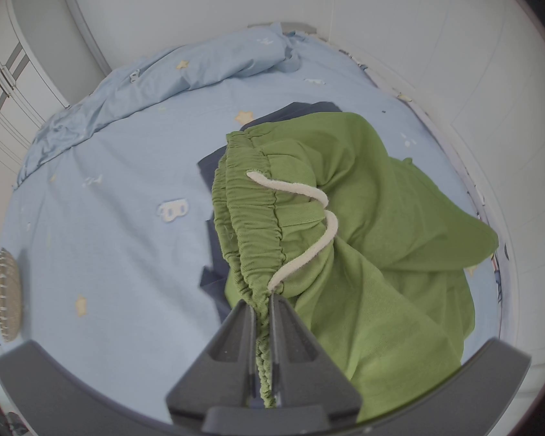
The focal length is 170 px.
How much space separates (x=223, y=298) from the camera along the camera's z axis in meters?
0.156

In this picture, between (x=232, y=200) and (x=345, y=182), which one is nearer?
(x=232, y=200)

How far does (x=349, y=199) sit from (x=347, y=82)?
356mm

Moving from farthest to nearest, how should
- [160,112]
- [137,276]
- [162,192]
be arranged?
[160,112], [162,192], [137,276]

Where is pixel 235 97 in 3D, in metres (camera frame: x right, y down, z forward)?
(-0.073, -0.249, 0.292)

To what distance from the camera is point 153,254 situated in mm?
178

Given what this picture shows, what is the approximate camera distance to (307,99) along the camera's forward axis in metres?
0.285

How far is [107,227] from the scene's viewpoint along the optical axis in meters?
0.190

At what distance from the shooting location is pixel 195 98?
0.998 feet

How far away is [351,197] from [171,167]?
25.6 centimetres

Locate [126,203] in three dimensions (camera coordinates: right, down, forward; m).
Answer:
(-0.229, -0.022, 0.205)

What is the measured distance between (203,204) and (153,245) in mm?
86

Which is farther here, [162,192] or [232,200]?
[162,192]

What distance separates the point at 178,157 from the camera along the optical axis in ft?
0.766

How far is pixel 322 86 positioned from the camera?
311mm

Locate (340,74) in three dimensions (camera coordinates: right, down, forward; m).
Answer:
(0.189, -0.372, 0.337)

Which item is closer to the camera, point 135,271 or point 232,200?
point 232,200

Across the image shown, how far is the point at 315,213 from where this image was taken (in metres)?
0.115

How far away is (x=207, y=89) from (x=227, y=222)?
0.394 m

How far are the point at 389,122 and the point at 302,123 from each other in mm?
244

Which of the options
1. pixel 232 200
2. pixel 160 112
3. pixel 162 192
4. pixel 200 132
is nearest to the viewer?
pixel 232 200

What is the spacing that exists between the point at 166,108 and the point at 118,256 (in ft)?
1.102

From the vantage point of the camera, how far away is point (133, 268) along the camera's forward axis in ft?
0.560
